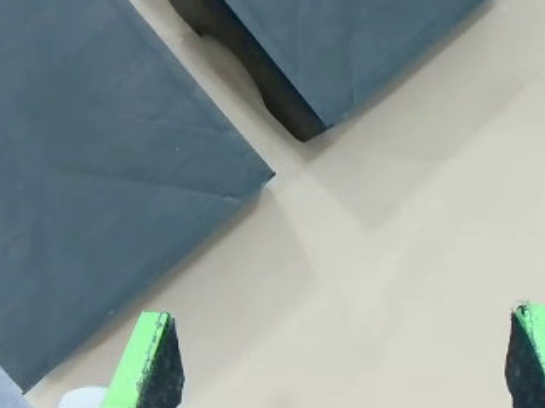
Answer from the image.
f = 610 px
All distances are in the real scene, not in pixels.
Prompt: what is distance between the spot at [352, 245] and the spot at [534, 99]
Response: approximately 19.4 centimetres

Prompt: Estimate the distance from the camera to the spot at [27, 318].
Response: approximately 35.1 centimetres

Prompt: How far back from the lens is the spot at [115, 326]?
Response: approximately 42.0 centimetres

